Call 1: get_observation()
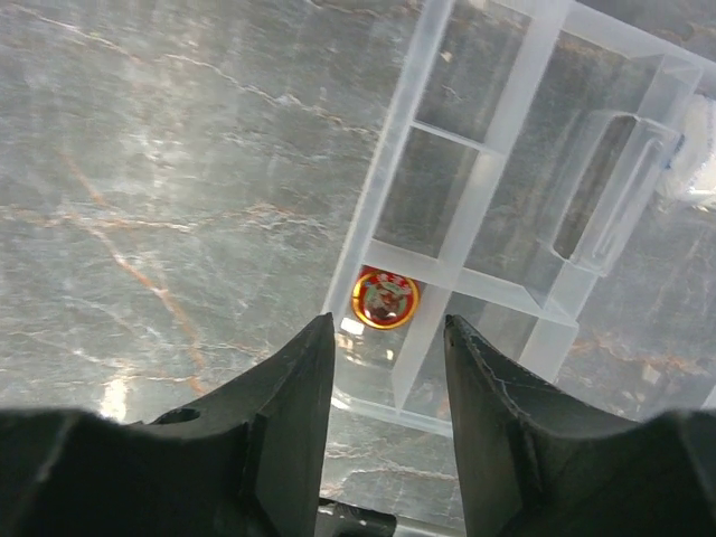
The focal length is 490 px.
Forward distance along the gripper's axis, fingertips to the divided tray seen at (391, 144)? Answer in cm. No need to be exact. 6
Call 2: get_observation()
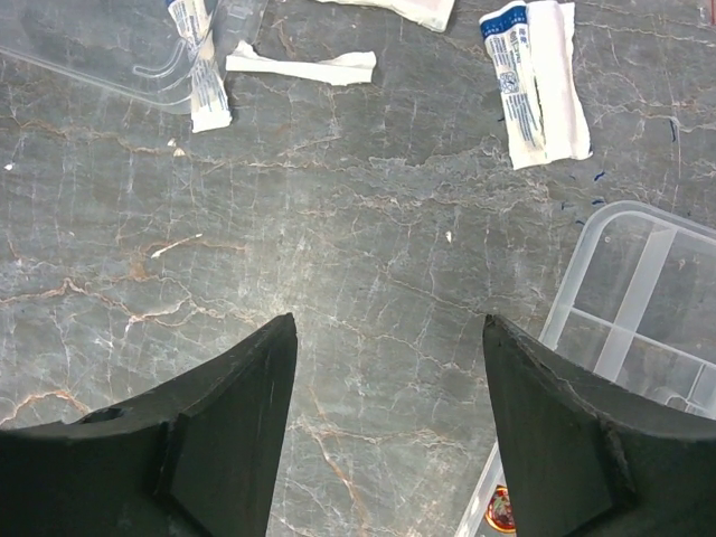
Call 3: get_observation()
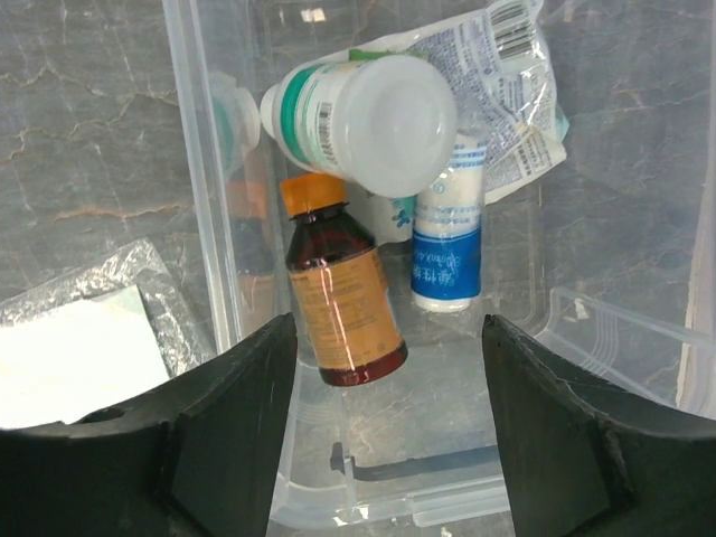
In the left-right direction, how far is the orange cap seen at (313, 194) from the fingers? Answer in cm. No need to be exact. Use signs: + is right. -3
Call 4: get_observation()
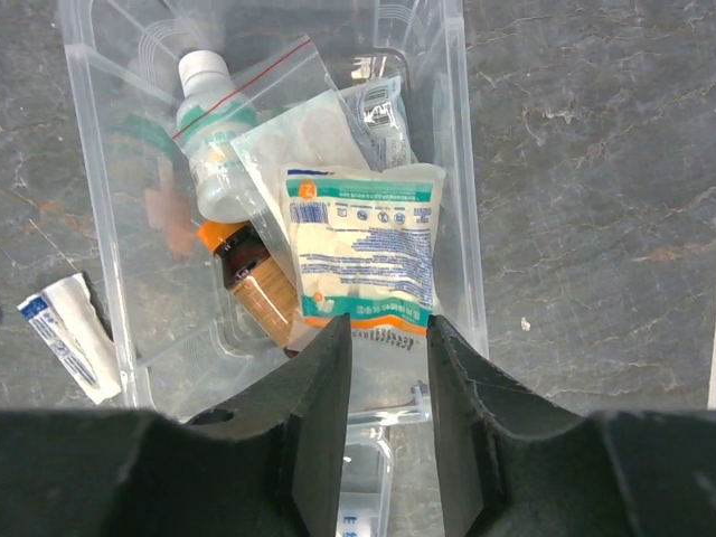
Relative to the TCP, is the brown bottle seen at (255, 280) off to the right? No
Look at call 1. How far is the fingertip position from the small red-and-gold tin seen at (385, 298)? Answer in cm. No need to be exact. 3
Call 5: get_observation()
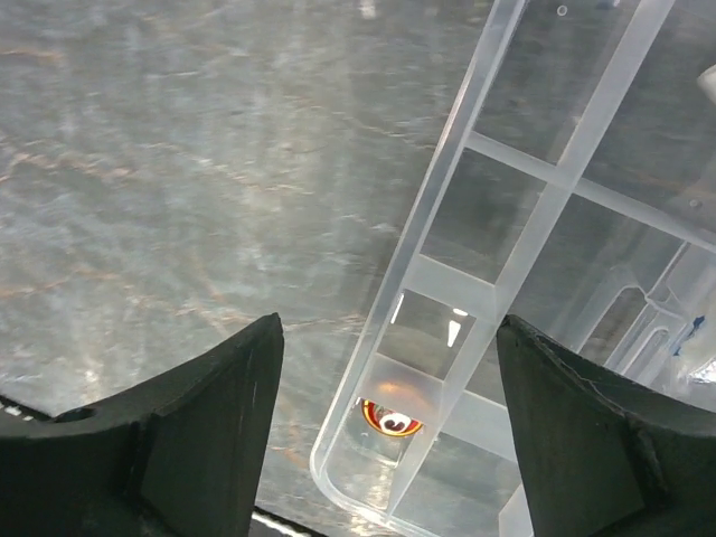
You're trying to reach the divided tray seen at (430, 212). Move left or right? right
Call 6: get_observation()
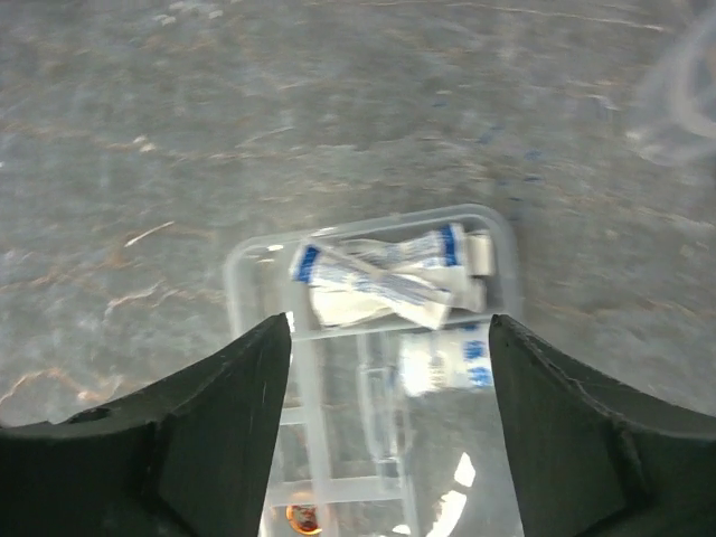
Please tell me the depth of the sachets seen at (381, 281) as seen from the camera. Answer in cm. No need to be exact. 25
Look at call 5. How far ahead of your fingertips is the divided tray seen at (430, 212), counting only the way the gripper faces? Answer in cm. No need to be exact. 4
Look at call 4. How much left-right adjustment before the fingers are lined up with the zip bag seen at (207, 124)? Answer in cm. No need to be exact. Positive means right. -10
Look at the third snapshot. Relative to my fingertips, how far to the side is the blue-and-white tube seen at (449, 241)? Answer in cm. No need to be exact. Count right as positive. 3
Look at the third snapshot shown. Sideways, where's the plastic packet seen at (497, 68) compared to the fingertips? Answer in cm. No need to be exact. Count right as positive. 5
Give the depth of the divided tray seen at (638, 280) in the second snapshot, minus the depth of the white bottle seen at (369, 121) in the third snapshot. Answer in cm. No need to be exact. 8
